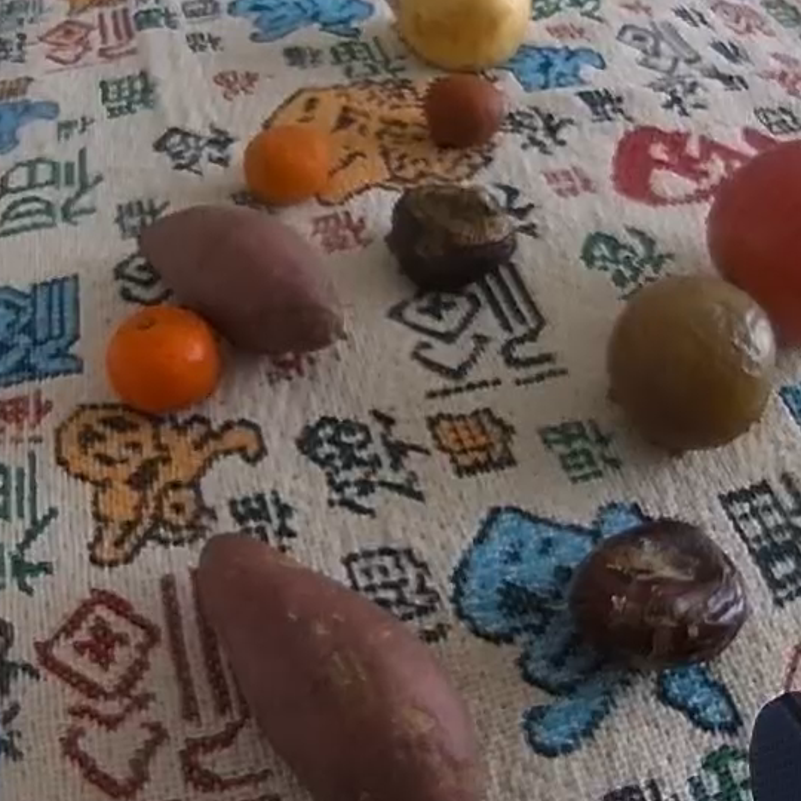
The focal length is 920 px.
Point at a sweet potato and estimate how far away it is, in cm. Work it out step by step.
Position in the image: (349, 697)
Opposite edges: (272, 748), (409, 630)
Size in pixels = √((409 - 272)² + (748 - 630)²) = 181 px
Real size ≈ 3.7 cm
Distance = focal length × real size / size in pixels = 920 × 3.7 / 181 = 18.8 cm
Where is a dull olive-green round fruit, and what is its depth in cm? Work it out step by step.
Position in the image: (687, 343)
Opposite edges: (691, 276), (691, 448)
Size in pixels = 448 - 276 = 172 px
Real size ≈ 4.7 cm
Distance = focal length × real size / size in pixels = 920 × 4.7 / 172 = 25.1 cm
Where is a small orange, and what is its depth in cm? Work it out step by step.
Position in the image: (159, 356)
Opposite edges: (106, 358), (220, 358)
Size in pixels = 220 - 106 = 114 px
Real size ≈ 3.4 cm
Distance = focal length × real size / size in pixels = 920 × 3.4 / 114 = 27.4 cm
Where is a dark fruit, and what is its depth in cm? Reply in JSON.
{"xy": [654, 598], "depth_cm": 19.8}
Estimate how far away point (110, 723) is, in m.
0.207
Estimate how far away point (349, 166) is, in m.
0.349
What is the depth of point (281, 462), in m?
0.257
